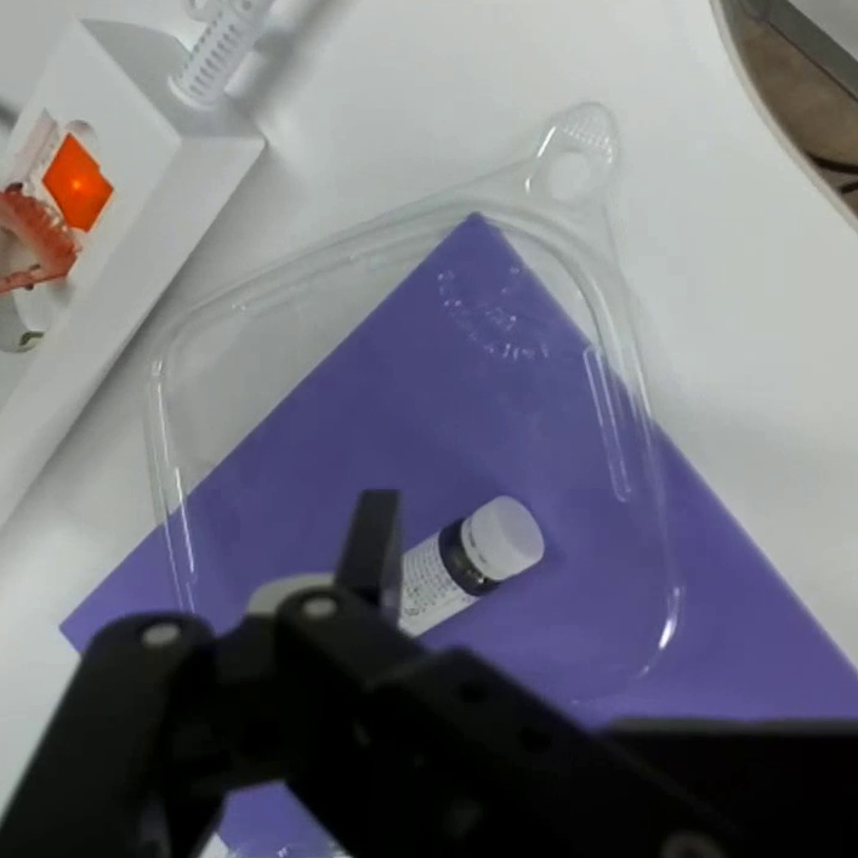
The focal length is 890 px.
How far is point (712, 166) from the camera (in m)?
0.227
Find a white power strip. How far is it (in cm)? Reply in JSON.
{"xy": [12, 352], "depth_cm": 28.6}
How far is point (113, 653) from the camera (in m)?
0.104
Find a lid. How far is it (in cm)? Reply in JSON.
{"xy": [416, 364], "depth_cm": 27.5}
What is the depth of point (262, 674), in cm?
11.1
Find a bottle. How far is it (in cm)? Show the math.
Position in the image: (487, 546)
Edges: (441, 531), (482, 596)
Apparent size = √((482 - 441)² + (596 - 531)²) = 77 px
Actual size ≈ 2.2 cm
Distance from the camera = focal length · actual size / apparent size = 890 · 2.2 / 77 = 25.4 cm
